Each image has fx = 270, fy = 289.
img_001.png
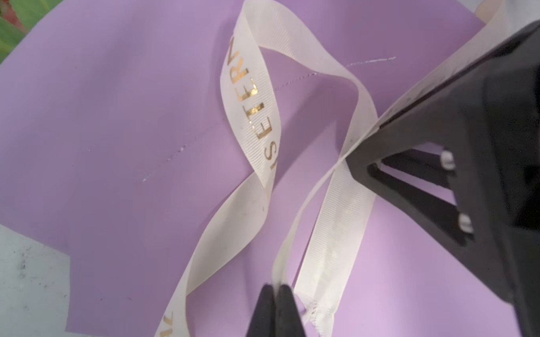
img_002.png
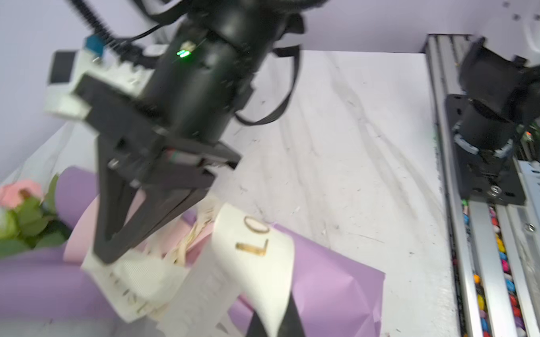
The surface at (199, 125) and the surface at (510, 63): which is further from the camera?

The surface at (510, 63), I'd say.

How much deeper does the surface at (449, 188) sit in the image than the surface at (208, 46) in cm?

Just about 20.6 centimeters.

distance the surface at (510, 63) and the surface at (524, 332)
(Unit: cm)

roughly 25.0 centimeters

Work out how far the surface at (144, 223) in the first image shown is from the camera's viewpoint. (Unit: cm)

Its depth is about 14.6 centimeters.

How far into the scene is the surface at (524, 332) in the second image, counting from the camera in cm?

26.0 centimeters or so.

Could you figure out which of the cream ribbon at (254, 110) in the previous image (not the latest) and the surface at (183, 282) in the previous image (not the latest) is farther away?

The surface at (183, 282) in the previous image (not the latest), it's more distant.

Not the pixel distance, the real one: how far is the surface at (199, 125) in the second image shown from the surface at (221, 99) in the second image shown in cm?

About 2.0 centimeters.

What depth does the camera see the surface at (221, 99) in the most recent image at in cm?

The depth is 16.2 centimeters.

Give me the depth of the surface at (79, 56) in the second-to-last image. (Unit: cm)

Roughly 13.4 centimeters.

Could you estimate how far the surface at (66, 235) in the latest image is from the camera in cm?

I'd estimate 37.0 centimeters.

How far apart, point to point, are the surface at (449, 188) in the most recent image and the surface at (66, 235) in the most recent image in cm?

Close to 51.6 centimeters.

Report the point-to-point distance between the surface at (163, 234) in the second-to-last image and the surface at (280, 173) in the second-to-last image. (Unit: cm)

That's roughly 6.9 centimeters.

